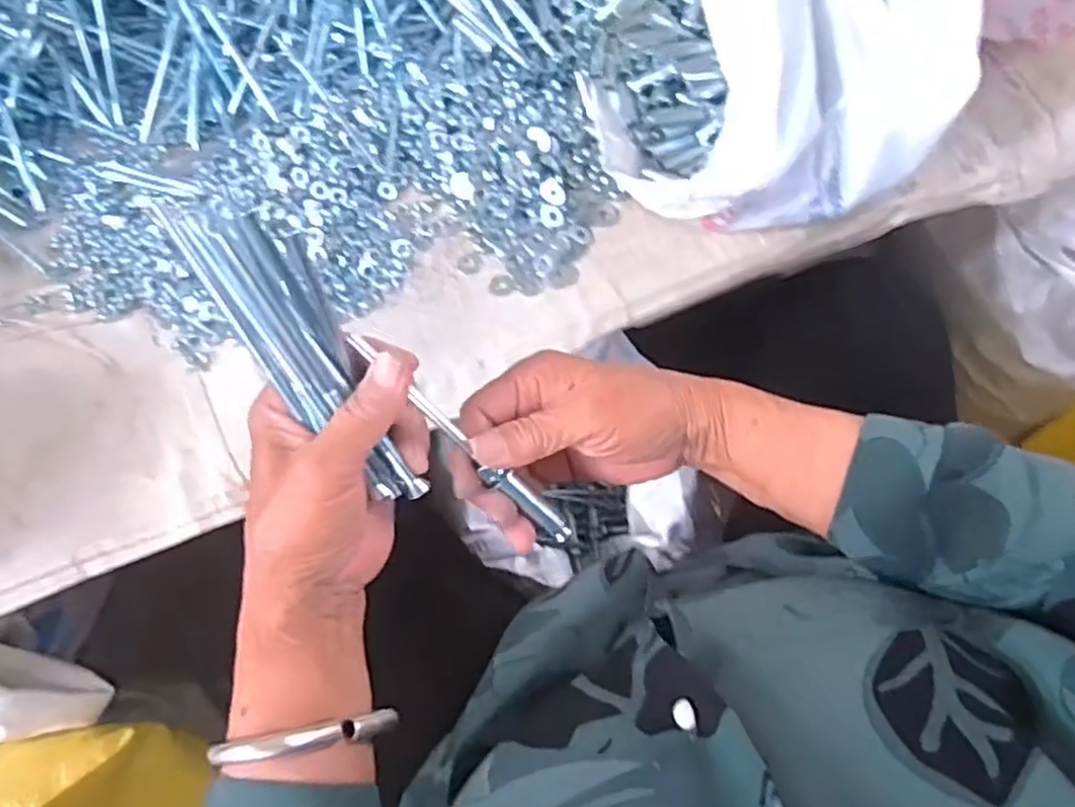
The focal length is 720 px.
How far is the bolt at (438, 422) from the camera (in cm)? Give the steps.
Edges: (362, 337), (572, 547)
True size ≈ 14.0 cm
Apparent size = √((572 - 362)² + (547 - 337)²) = 297 px
Distance = focal length · true size / apparent size = 720 · 14.0 / 297 = 33.9 cm
